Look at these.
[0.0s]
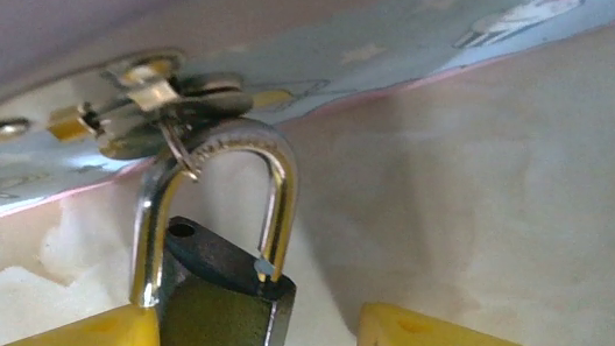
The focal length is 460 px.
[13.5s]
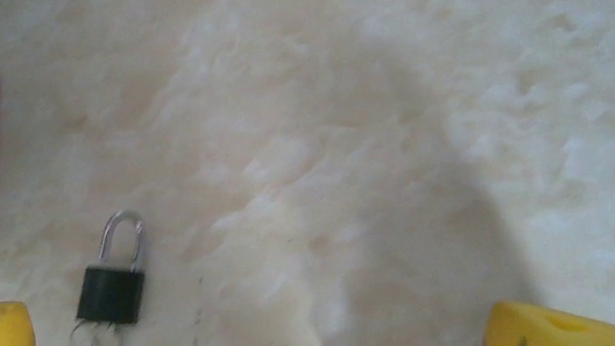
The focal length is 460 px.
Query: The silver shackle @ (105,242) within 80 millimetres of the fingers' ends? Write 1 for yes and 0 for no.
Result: 0
